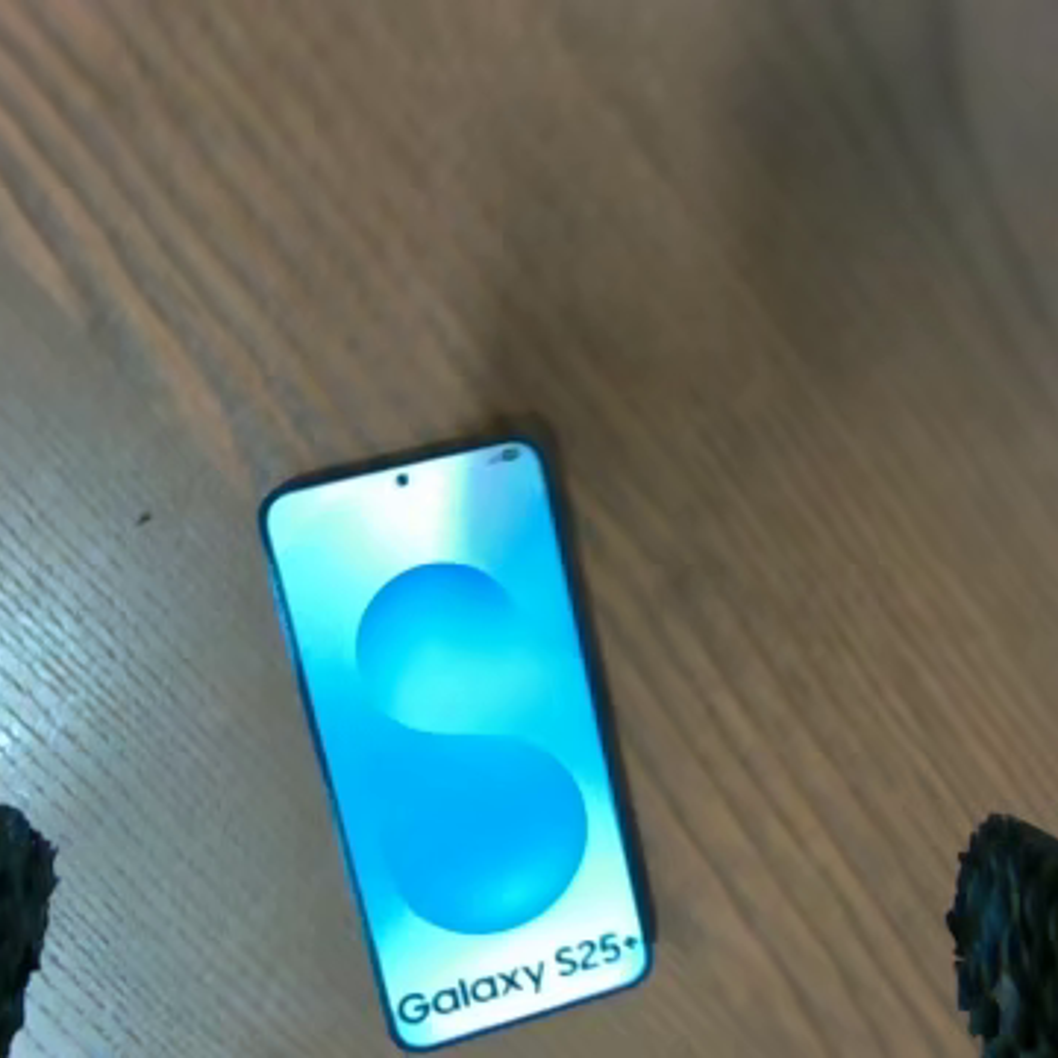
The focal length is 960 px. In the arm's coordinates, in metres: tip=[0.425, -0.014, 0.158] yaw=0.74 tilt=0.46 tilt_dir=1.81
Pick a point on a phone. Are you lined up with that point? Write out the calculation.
Phone: pixel (427, 586)
Going straight down, the gripper lands at: (366, 628)
Gap right in the picture: about 0.015 m
Gap up in the picture: about 0.011 m
Picture right, in the arm's axes = (cos(yaw), sin(yaw)) = (cos(0.74), sin(0.74)) = (0.738, 0.674)
Picture up, in the arm's axes = (-sin(yaw), cos(yaw)) = (-0.674, 0.738)
Move = gap right * picture right + gap up * picture up = 0.015 * (0.738, 0.674) + 0.011 * (-0.674, 0.738) = (0.004, 0.018) m
New position = tip + move = (0.425, -0.014) + (0.004, 0.018) = (0.429, 0.004) m
Distance to move = sqrt(0.004^2 + 0.018^2) = 0.018 m
Lined up (within 0.02 m)? 0.018 < 0.02, so yes
